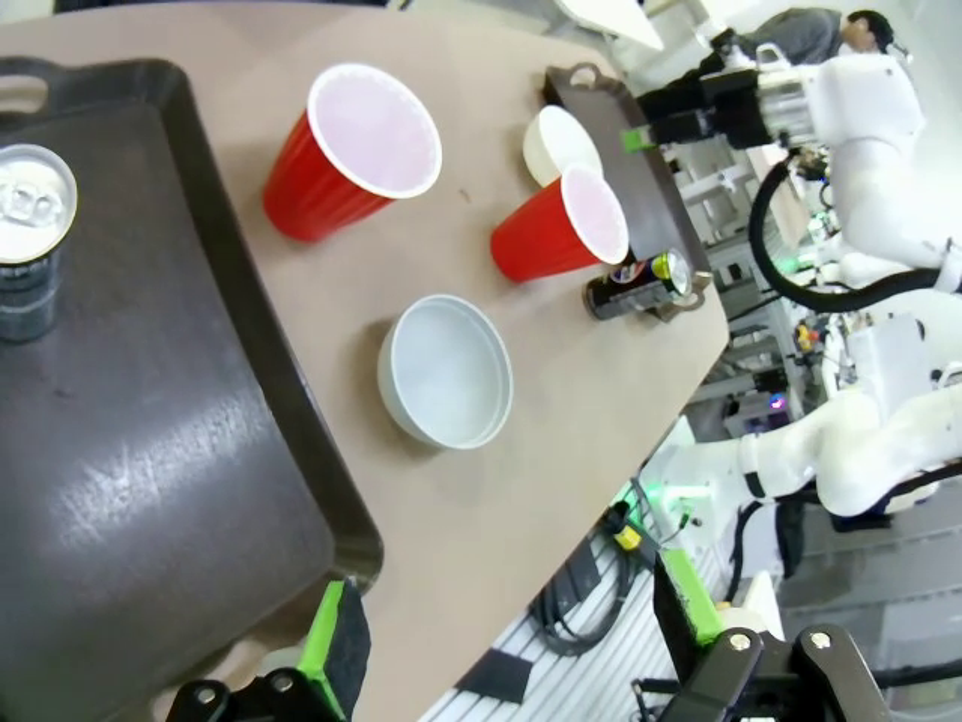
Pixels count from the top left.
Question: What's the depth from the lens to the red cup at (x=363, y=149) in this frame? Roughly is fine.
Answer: 35 centimeters

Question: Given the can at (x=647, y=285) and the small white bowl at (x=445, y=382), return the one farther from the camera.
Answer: the can

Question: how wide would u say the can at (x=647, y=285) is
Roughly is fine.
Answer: 6 centimeters

